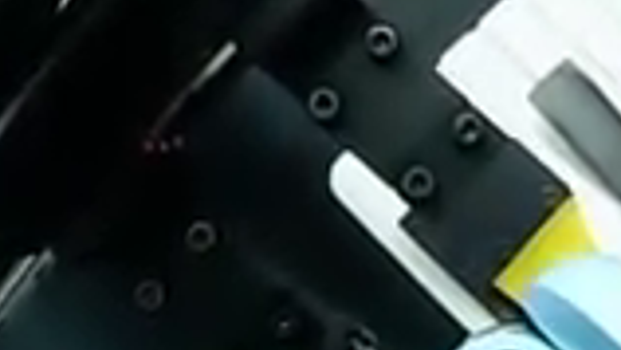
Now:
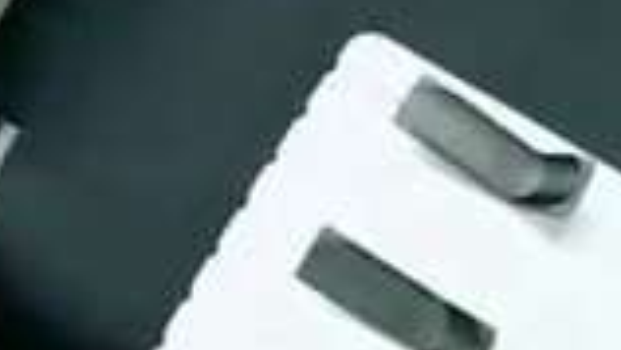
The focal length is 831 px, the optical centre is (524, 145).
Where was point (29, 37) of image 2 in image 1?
out of view
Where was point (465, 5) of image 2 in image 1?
out of view
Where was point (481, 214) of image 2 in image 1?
out of view
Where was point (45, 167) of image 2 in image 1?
out of view
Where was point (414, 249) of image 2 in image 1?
out of view
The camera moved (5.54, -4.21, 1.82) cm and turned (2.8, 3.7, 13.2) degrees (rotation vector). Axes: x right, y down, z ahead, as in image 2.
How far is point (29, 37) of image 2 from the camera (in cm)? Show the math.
Same point in image 1: out of view, so can't triangulate
Depth: about 31.5 cm
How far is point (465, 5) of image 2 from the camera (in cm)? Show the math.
Same point in image 1: out of view, so can't triangulate
Depth: about 31.9 cm
